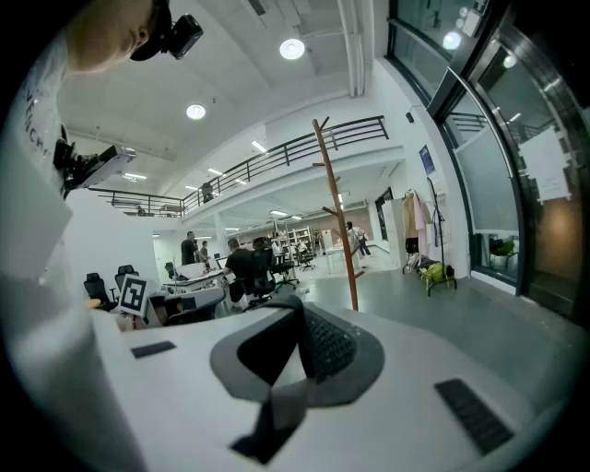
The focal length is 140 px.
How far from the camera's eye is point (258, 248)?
83.71 inches

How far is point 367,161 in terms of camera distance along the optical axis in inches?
110.48

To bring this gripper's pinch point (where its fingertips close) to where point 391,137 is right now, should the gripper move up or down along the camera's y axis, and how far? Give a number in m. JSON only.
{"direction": "up", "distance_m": 2.523}

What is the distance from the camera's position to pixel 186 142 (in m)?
3.844

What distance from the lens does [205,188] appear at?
4865 mm

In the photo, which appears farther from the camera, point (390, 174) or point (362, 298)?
point (390, 174)

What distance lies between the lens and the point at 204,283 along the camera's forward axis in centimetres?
175.3

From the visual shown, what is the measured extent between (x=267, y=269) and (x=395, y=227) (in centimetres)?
307.5

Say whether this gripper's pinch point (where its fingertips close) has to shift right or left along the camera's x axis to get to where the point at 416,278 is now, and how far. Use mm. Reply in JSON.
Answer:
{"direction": "right", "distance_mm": 2194}

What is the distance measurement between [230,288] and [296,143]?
396.8cm

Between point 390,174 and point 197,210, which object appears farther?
point 197,210

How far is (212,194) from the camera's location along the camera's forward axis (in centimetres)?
487.5

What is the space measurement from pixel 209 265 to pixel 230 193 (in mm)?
2564

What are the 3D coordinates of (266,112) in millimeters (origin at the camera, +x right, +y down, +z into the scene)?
(-1036, -3927, 3604)

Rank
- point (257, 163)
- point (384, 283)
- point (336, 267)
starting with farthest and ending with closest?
point (336, 267) > point (257, 163) > point (384, 283)

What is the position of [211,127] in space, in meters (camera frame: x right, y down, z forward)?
(-3.011, -3.679, 3.635)

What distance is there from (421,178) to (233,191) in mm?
4755

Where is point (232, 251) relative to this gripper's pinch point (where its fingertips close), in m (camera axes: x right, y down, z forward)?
(-1.097, 0.231, 2.080)

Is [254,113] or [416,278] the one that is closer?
[416,278]

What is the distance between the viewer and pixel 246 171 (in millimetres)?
4327

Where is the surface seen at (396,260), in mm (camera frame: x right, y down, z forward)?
(2608, 699, 3237)

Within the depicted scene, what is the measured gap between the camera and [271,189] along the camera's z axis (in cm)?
358.6

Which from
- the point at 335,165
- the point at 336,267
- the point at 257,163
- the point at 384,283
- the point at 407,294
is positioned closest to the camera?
the point at 407,294

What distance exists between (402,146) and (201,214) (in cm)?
651.0

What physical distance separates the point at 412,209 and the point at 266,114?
4906 mm

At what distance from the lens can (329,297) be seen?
2.500 m

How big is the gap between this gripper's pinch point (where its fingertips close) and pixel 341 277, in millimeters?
3911
